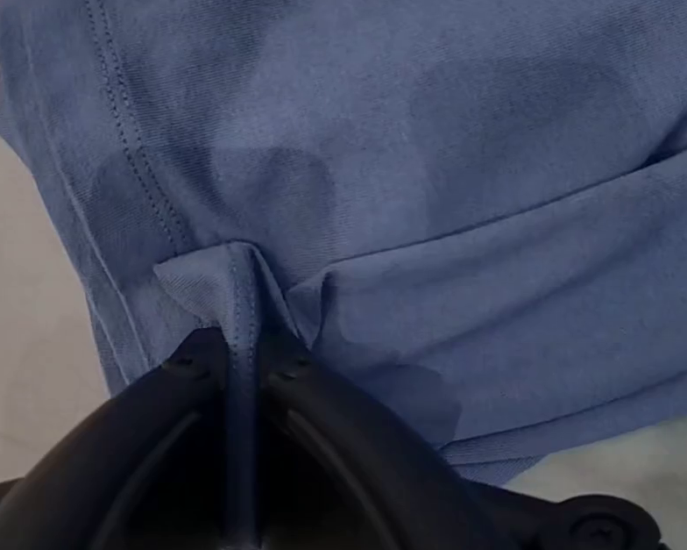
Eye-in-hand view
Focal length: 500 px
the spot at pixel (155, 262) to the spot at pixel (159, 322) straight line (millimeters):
15
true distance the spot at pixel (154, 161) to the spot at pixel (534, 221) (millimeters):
88
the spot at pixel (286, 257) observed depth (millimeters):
115
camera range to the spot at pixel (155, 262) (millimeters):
108
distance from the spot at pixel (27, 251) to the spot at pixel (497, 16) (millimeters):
132
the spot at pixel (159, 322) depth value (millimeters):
113
